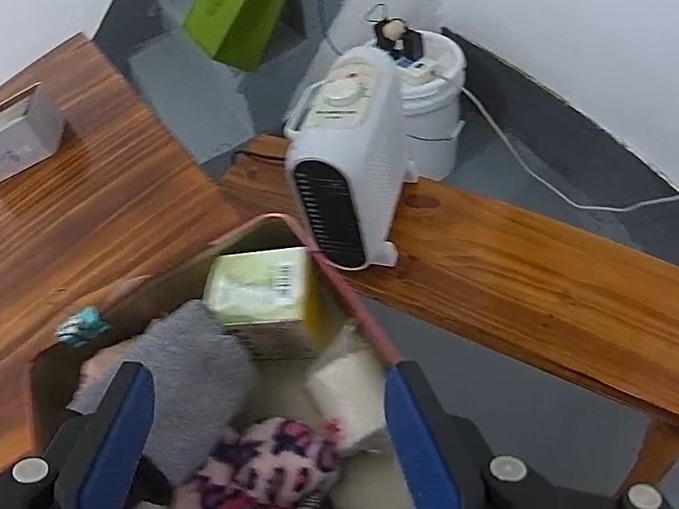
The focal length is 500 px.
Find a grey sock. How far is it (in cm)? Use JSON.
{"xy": [203, 373], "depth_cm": 21.0}
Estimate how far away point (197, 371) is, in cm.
20.9
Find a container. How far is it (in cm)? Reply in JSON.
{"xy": [432, 117], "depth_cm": 113.5}
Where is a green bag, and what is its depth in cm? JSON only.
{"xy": [234, 14], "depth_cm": 108.8}
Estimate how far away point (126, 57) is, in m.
1.924
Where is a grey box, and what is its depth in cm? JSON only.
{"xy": [18, 131], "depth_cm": 48.1}
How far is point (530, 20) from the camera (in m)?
0.975
